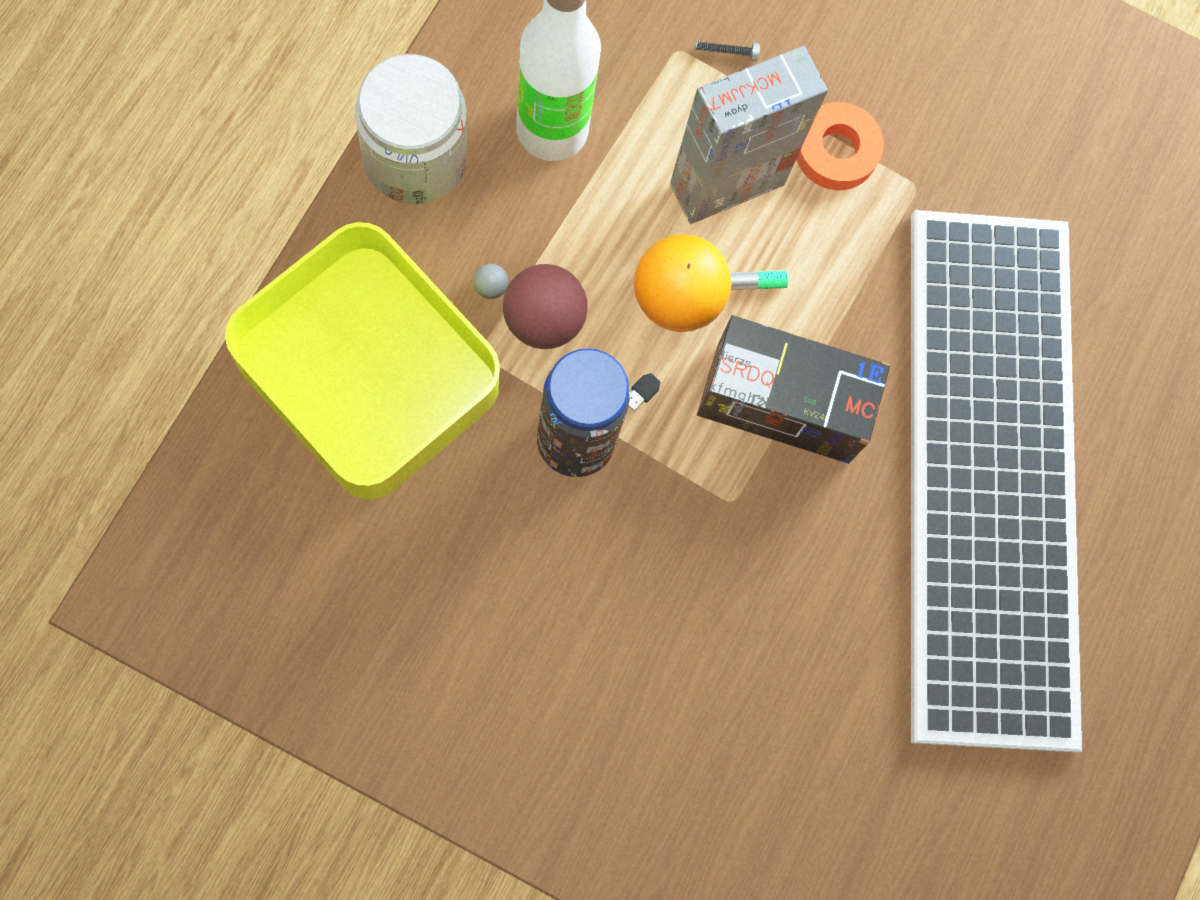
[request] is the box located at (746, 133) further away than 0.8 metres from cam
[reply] yes
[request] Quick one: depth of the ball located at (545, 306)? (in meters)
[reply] approximately 1.20 metres
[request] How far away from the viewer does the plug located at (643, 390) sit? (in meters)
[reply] approximately 1.25 metres
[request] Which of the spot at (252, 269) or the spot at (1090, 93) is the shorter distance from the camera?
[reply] the spot at (1090, 93)
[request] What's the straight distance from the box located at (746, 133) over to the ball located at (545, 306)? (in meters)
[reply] approximately 0.20 metres
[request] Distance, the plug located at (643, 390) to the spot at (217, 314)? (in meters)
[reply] approximately 1.01 metres
